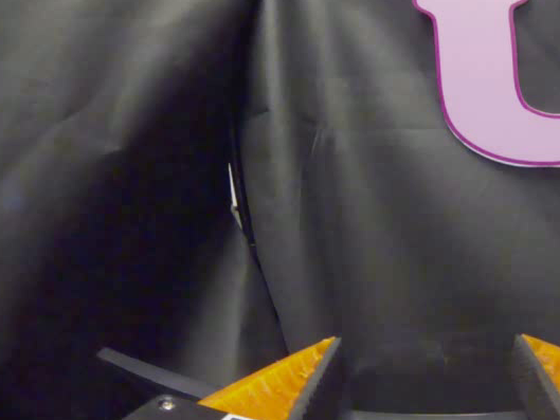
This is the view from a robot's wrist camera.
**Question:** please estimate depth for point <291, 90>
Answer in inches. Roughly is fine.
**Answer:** About 15 inches from the camera.

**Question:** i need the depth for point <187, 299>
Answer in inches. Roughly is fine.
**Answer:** Estimated at 16 inches.

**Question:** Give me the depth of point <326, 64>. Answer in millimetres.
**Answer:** 362 millimetres from the camera.

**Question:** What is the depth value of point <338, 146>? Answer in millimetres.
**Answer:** 373 millimetres, roughly.

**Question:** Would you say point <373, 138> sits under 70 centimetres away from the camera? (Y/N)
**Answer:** Y

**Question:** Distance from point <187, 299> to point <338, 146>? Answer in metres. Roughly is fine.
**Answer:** It comes to 0.27 metres.

